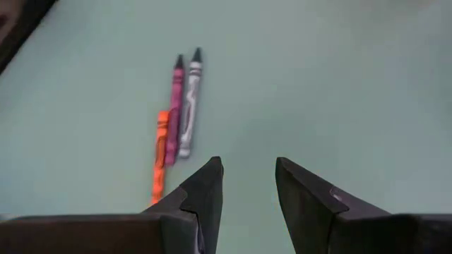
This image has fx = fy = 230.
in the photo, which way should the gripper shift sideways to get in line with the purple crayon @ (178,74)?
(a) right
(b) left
(b) left
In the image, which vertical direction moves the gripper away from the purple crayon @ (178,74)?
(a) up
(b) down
(b) down
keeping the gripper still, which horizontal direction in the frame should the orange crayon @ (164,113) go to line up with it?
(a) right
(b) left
(a) right
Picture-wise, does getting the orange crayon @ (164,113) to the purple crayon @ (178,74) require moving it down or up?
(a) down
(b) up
(b) up
